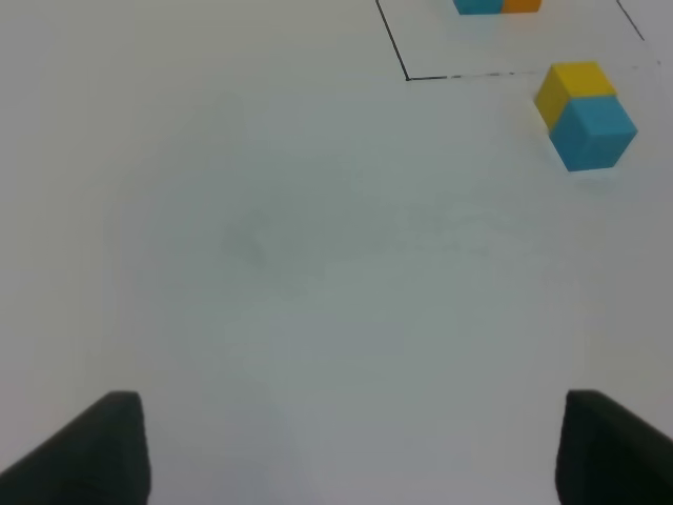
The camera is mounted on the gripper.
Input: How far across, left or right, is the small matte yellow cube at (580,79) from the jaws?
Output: 7.1 in right
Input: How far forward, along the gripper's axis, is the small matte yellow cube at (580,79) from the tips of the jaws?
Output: Approximately 15.8 in
